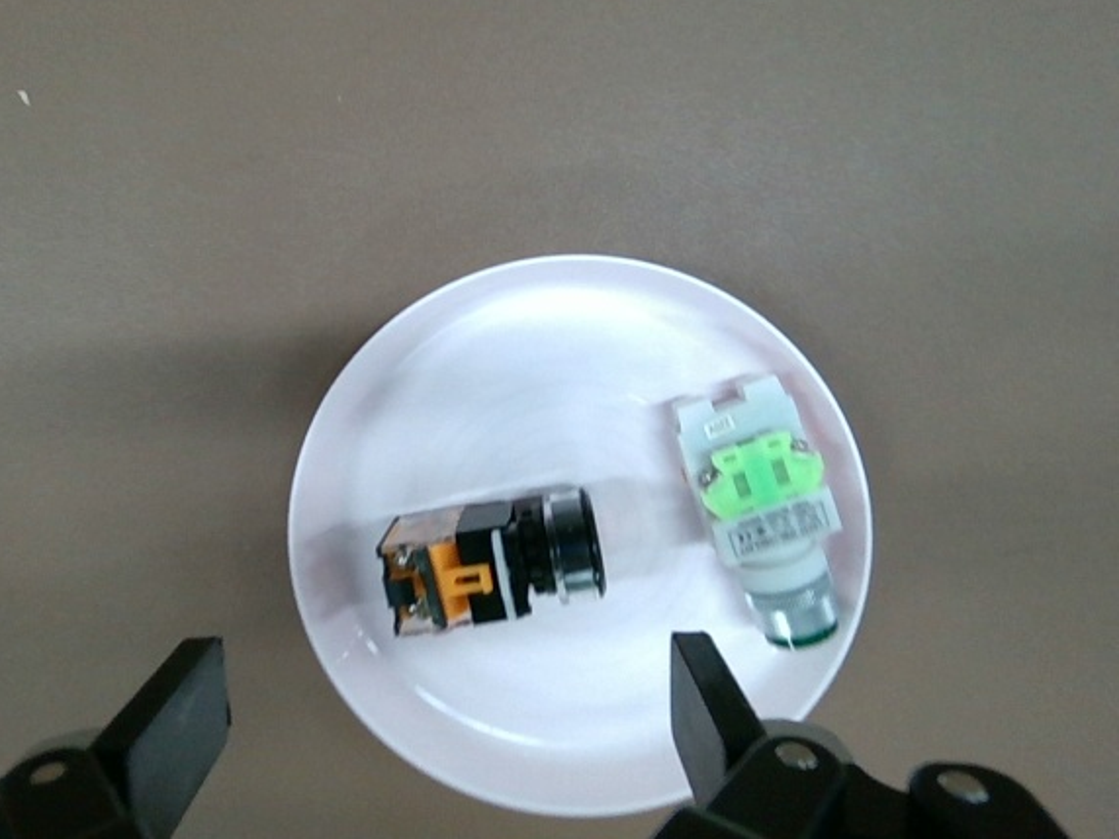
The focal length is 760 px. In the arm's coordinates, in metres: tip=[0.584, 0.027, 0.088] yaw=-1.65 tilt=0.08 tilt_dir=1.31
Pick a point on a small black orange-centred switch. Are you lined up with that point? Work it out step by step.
Small black orange-centred switch: pixel (490, 564)
Spot straight below the gripper: (474, 553)
Offset right in the image ≈ 0.004 m
Offset up in the image ≈ -0.003 m
Image right, in the arm's axes = (cos(yaw), sin(yaw)) = (cos(-1.65), sin(-1.65)) = (-0.079, -0.997)
Image up, in the arm's axes = (-sin(yaw), cos(yaw)) = (0.997, -0.079)
Move = offset right × image right + offset up × image up = 0.004 × (-0.079, -0.997) + (-0.003) × (0.997, -0.079) = (-0.003, -0.004) m
Target = tip + move = (0.584, 0.027) + (-0.003, -0.004) = (0.581, 0.023) m
Distance to move = √((-0.003)² + (-0.004)²) = 0.005 m
Lined up (within 0.02 m)? 0.005 < 0.02, so yes
